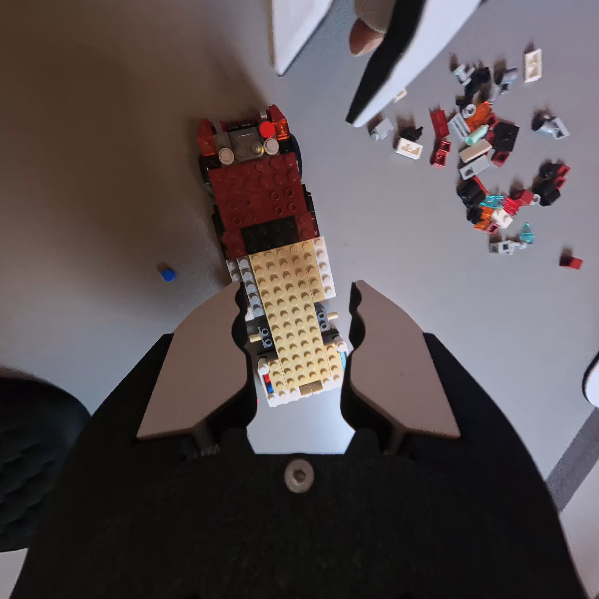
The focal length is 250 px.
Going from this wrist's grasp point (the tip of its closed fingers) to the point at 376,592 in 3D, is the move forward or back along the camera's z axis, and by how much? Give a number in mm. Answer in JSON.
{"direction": "back", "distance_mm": 107}

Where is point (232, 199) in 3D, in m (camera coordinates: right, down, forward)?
(-0.037, -0.056, 0.140)

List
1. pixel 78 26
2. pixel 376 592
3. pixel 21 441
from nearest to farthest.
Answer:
pixel 376 592, pixel 78 26, pixel 21 441

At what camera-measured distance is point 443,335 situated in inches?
8.16

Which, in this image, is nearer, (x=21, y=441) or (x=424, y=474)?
(x=424, y=474)

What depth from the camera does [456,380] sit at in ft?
0.24

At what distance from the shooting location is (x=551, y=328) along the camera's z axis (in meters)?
0.22

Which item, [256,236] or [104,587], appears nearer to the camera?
[104,587]

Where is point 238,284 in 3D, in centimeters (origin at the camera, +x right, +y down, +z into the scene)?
(-2.9, -0.7, 12.1)

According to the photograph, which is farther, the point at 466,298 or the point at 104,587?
the point at 466,298

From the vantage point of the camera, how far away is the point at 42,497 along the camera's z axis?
169mm

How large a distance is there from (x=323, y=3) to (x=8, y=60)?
0.18 metres

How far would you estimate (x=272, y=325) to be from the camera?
0.543 feet

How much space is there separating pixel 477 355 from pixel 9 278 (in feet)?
1.13

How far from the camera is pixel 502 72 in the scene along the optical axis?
163mm

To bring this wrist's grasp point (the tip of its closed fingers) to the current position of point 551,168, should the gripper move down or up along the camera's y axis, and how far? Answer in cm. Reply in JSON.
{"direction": "up", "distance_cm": 8.8}

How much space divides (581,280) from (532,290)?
0.05 meters

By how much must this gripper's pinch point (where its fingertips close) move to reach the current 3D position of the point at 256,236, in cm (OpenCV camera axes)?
(-2.4, -2.8, 0.1)

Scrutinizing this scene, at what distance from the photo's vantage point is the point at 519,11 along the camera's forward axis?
0.528ft

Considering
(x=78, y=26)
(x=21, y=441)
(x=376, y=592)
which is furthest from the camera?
(x=21, y=441)

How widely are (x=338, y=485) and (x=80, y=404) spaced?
0.21m

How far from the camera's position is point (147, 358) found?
0.08 metres

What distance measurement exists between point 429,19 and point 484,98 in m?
0.12

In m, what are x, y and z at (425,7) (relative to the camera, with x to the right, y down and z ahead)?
(0.044, -0.102, 0.088)

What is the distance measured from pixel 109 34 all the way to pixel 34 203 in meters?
0.10

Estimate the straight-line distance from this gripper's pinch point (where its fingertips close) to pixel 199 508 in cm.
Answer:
11.1

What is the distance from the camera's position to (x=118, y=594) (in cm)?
3.7
